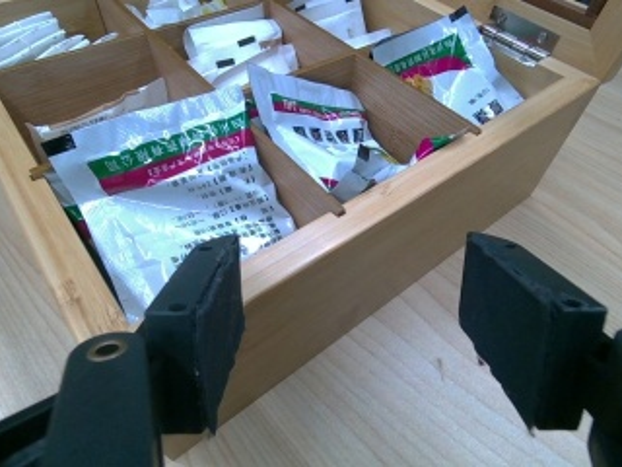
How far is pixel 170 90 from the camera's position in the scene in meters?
0.206

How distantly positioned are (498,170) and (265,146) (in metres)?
0.098

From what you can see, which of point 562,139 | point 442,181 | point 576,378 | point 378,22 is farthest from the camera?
point 378,22

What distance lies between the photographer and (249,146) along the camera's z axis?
15.1 centimetres

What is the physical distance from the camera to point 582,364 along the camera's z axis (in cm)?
6.7

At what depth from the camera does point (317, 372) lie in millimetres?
177

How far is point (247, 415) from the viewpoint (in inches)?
6.50

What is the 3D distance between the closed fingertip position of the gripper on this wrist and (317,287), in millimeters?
27

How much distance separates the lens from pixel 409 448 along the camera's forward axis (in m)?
0.160

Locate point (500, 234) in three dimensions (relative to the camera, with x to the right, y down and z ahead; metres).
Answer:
(0.103, 0.001, 0.228)

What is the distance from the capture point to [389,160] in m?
0.174

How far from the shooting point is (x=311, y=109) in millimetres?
179

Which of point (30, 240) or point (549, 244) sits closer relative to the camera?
point (30, 240)

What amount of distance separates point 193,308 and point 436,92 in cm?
18.1

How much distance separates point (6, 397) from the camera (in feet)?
0.543

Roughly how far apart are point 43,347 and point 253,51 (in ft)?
0.550

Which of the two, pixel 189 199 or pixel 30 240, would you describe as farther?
pixel 189 199

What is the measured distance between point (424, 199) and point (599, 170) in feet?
0.620

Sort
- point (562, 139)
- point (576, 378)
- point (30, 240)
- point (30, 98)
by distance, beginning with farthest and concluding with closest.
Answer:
point (562, 139) > point (30, 98) > point (30, 240) > point (576, 378)

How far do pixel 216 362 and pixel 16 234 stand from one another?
0.193m

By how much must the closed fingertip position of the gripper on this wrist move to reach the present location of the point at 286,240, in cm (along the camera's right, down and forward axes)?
(-1.7, -0.4, 1.3)

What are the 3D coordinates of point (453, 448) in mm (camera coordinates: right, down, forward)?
(55, 82, 160)

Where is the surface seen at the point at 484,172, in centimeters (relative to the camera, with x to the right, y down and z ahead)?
(6.9, -2.4, 16.7)

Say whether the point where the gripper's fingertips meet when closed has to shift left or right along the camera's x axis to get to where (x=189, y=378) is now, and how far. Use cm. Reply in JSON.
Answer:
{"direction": "left", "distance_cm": 3.0}

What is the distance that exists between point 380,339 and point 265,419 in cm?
5.9

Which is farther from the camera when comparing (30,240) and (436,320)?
(436,320)

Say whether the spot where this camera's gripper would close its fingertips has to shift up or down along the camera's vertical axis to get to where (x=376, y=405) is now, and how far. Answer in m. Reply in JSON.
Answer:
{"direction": "down", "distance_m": 0.063}
